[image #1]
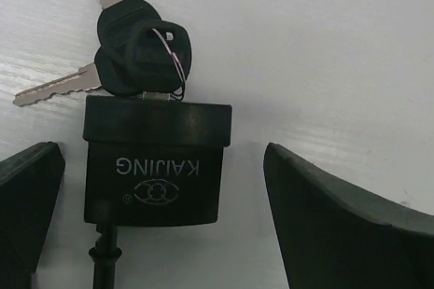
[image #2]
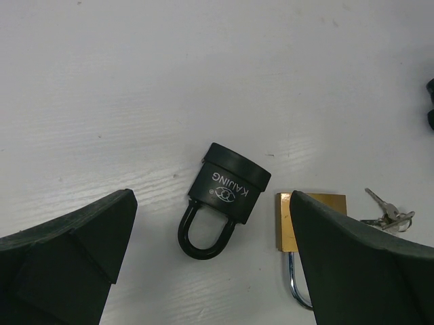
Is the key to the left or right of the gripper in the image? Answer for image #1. left
